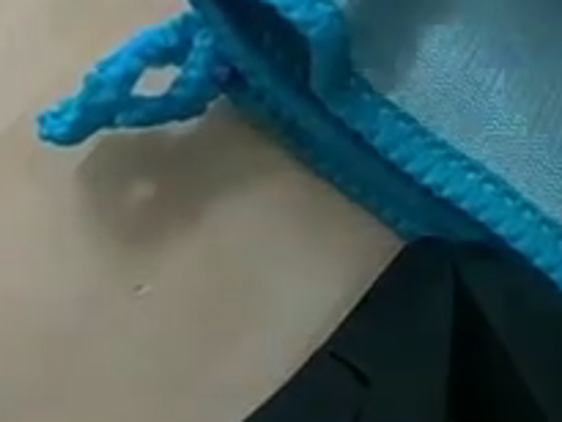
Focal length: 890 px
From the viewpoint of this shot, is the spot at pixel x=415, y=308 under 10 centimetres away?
yes
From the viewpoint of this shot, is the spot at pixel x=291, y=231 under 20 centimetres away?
yes
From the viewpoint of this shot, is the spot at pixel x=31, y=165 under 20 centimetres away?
yes
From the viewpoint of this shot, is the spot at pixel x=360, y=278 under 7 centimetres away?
no
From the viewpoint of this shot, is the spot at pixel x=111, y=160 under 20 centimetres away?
yes
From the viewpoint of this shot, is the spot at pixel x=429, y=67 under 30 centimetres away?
yes
